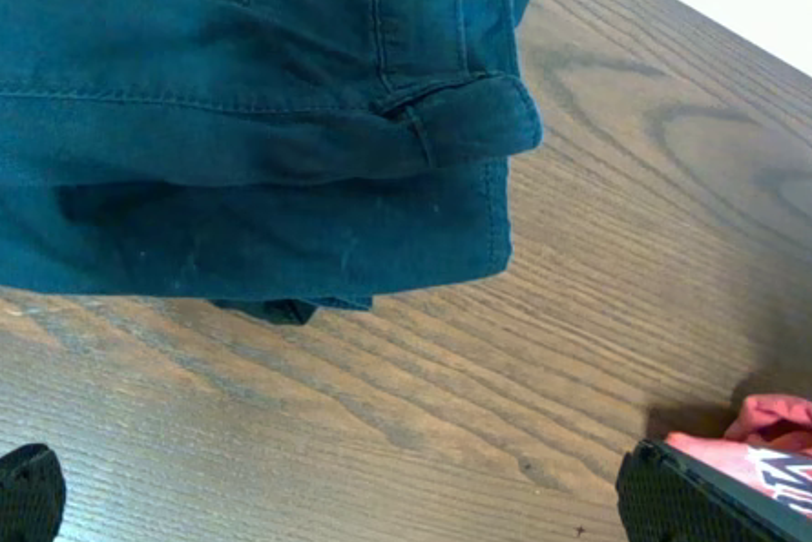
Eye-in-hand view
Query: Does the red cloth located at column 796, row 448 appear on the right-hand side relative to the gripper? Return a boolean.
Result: true
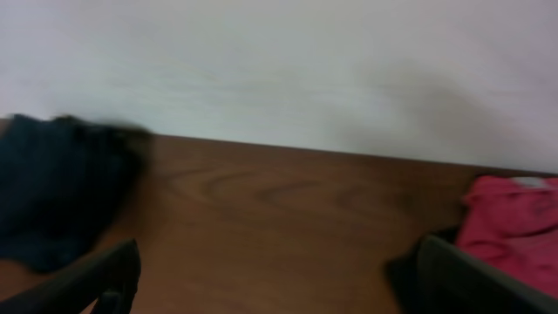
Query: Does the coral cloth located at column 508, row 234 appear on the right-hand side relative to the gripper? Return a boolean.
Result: true
